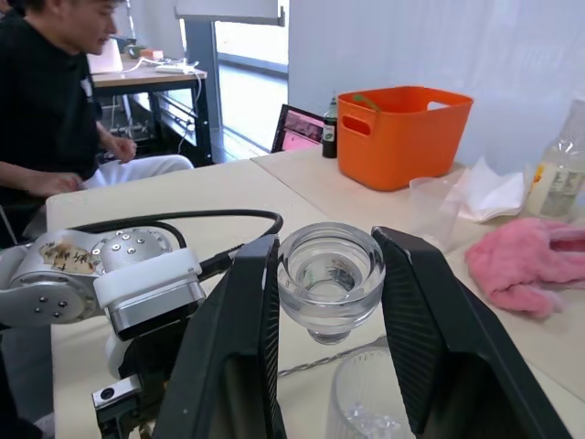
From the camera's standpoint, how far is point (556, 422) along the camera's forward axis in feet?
0.167

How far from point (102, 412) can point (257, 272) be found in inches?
5.98

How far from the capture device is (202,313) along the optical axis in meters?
0.065

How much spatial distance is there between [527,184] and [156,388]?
2.102 ft

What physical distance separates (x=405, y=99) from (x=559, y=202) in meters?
0.377

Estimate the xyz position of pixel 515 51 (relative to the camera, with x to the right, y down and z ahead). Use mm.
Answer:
(475, -352, 768)

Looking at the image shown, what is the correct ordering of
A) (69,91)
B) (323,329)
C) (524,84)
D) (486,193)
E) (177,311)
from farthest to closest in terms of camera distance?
(69,91) > (524,84) > (486,193) > (177,311) > (323,329)

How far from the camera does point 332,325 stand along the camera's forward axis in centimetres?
8.9

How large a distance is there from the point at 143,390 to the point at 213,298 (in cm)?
14.2

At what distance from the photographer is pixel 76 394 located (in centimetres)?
30.0

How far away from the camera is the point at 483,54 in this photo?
0.824 metres

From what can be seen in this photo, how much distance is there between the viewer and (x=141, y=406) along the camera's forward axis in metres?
0.175

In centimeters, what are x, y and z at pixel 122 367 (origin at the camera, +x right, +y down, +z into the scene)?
(-9.2, 8.1, 19.0)

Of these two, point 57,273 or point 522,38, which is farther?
point 522,38

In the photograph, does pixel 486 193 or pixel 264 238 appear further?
pixel 486 193

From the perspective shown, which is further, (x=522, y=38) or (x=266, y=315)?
(x=522, y=38)

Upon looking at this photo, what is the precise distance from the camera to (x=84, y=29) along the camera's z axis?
91.3 cm

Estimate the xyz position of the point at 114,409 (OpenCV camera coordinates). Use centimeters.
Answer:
(-8.6, 9.3, 17.0)

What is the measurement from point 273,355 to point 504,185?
0.687 meters

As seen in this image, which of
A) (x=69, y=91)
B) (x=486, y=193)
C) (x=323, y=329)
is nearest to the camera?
(x=323, y=329)

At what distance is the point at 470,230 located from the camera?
1.831ft

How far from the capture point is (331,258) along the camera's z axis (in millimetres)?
98

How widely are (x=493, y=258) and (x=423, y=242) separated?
417 mm
